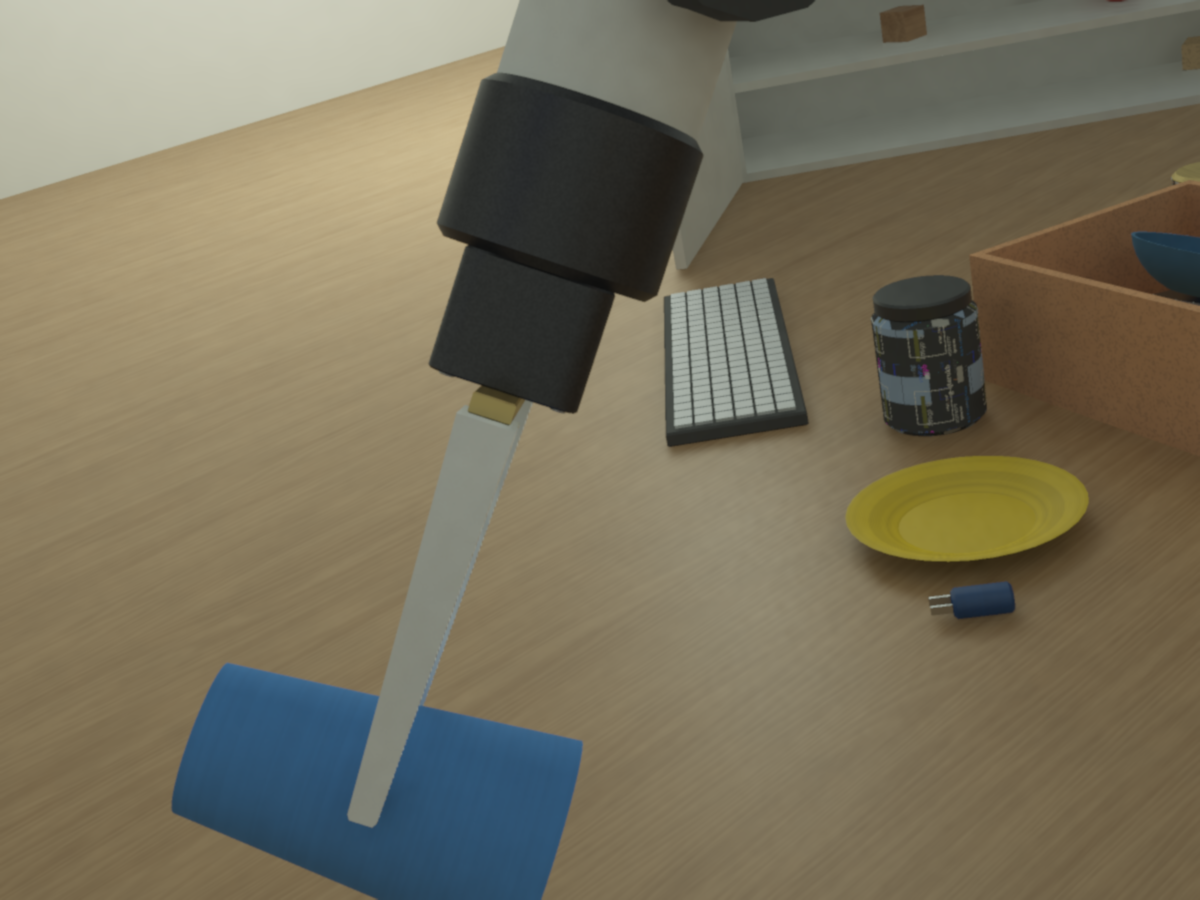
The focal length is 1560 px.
closer one (the keyboard at [728, 364], the surface at [1123, 645]): the surface at [1123, 645]
distance camera to the plate at [967, 508]: 1.19 meters
the jar at [928, 355] depth estimate: 1.30 meters
distance between the surface at [440, 389] and the jar at [928, 355]: 0.60 meters
nearer item, the surface at [440, 389] vs the cup at [434, 814]: the cup at [434, 814]
dist the plate at [967, 508] to the cup at [434, 814]: 0.81 meters
the surface at [973, 315] depth value: 1.31 meters
farther item, the surface at [25, 492] vs the surface at [505, 262]: the surface at [25, 492]
